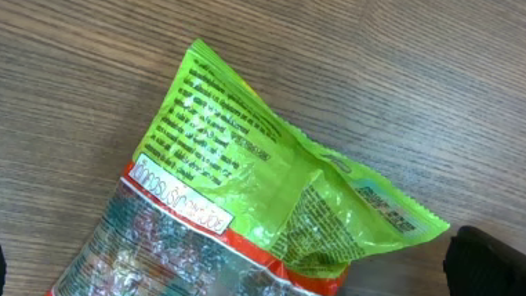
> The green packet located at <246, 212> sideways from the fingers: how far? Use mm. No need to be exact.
9 mm right
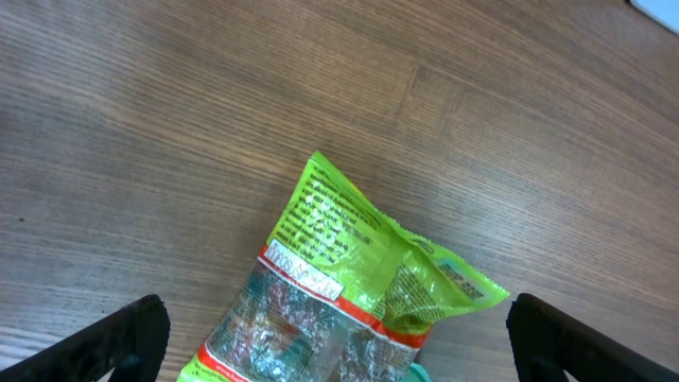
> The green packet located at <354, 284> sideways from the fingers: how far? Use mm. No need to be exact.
9 mm right
